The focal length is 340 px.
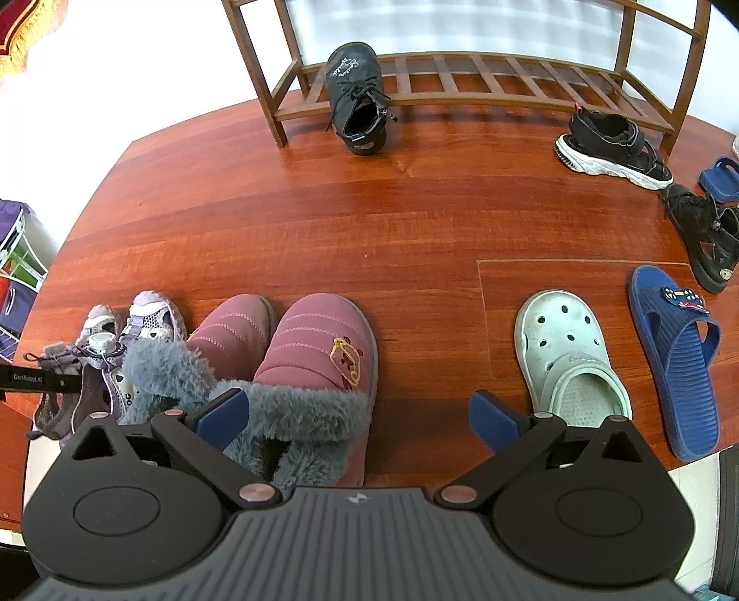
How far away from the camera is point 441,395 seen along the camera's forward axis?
0.264 metres

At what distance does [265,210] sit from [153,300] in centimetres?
18.1

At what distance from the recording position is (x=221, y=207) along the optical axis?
43.4cm

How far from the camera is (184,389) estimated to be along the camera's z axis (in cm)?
19.0

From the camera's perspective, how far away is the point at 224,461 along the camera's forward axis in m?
0.065

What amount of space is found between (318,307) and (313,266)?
90 millimetres

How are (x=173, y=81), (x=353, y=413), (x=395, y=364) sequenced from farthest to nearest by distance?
(x=173, y=81) > (x=395, y=364) > (x=353, y=413)

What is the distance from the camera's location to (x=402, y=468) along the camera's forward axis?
0.239 m

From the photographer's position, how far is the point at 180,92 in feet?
1.943

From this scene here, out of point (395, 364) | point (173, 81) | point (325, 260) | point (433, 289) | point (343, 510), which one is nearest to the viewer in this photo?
point (343, 510)

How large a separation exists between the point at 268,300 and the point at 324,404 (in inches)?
7.56

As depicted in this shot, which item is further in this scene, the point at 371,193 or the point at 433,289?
the point at 371,193

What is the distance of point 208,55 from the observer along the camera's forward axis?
1.711 feet

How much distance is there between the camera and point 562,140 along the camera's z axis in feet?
1.204

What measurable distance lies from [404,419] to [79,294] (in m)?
0.518

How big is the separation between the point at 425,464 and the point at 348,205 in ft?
0.954

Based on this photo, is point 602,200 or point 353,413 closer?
point 353,413

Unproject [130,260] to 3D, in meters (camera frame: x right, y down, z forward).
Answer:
(-0.337, -0.072, 0.420)

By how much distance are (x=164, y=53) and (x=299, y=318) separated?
0.723 metres

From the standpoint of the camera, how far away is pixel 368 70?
1.212 ft

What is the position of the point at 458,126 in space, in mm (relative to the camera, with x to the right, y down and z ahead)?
(149, -274, 445)

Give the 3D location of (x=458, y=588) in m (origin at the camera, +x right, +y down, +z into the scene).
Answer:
(0.013, 0.037, 0.033)

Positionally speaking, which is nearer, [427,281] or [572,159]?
[427,281]
